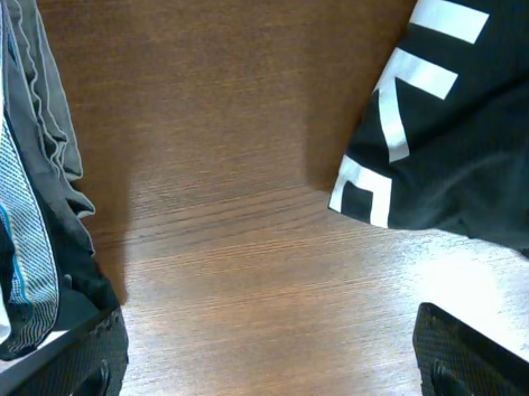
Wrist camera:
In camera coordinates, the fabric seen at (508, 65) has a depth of 231 mm.
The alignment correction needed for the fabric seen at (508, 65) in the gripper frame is 150 mm right and 45 mm up.
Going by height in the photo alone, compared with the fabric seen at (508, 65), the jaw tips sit lower.
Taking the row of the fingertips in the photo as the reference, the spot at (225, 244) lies above it.
